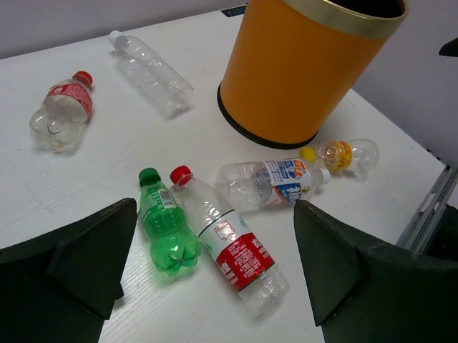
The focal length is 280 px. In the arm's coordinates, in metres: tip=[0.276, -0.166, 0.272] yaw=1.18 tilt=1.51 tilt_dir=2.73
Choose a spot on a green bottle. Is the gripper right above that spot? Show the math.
Green bottle: pixel (166, 232)
Where the gripper would land: (165, 301)
Gap right in the image ~ -0.014 m
Gap up in the image ~ 0.068 m
Image right, in the arm's axes = (cos(yaw), sin(yaw)) = (cos(1.18), sin(1.18)) = (0.381, 0.925)
Image up, in the arm's axes = (-sin(yaw), cos(yaw)) = (-0.925, 0.381)
Move = gap right * image right + gap up * image up = -0.014 * (0.381, 0.925) + 0.068 * (-0.925, 0.381) = (-0.068, 0.013) m
New position = tip + move = (0.276, -0.166) + (-0.068, 0.013) = (0.208, -0.153) m
Distance to move = sqrt((-0.068)**2 + 0.013**2) = 0.069 m
Lined up (within 0.02 m)? 0.069 >= 0.02, so no
